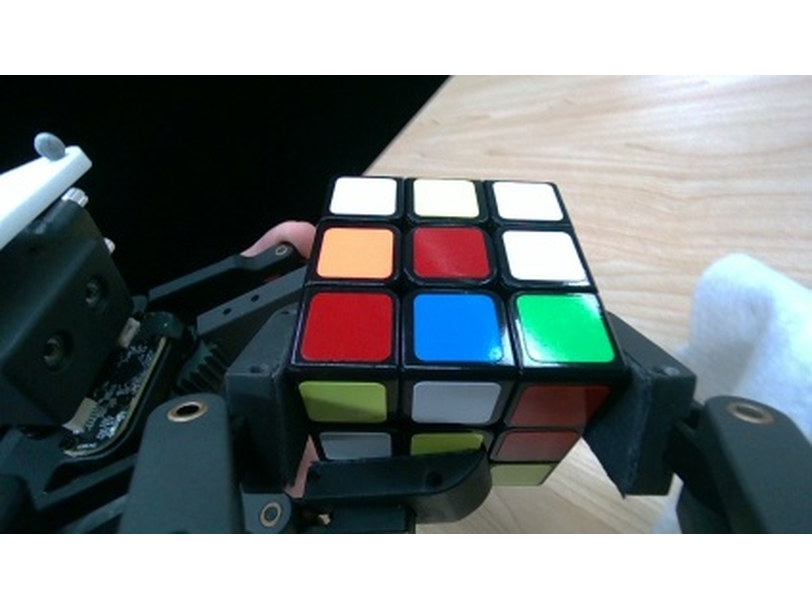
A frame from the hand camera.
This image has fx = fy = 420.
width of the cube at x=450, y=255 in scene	5.7 centimeters
